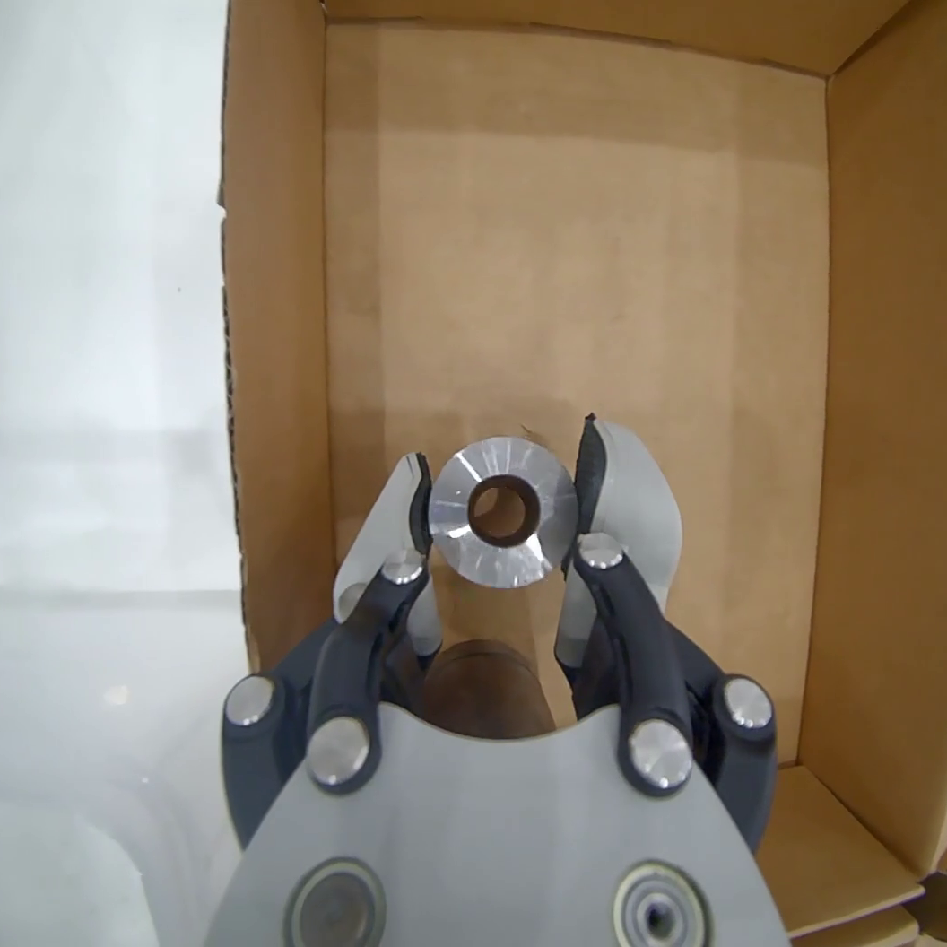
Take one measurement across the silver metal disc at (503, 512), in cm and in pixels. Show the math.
Physical size ~ 4.0 cm
Opposite edges: (503, 437), (503, 587)
Apparent size = 587 - 437 = 150 px
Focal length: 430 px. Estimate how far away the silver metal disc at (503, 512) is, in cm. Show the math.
Depth = focal length * physical size / apparent size = 430 * 4.0 / 150 = 11.5 cm
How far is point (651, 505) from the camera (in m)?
0.100
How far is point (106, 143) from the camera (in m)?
0.140
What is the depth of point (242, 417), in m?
0.095
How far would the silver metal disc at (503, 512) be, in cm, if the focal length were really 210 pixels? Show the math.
Depth = focal length * physical size / apparent size = 210 * 4.0 / 150 = 5.6 cm
